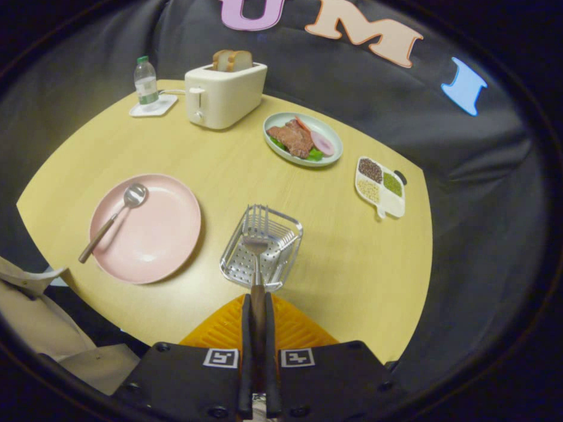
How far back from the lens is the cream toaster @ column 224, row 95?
Around 32.8 cm.

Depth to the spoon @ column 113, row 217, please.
The camera is 25.6 cm from the spoon @ column 113, row 217.

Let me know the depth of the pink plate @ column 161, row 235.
Close to 28.2 cm.

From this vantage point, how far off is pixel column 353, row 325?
Pixel column 353, row 325 sits about 29.2 cm away.

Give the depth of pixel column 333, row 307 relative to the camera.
Somewhere near 30.2 cm.

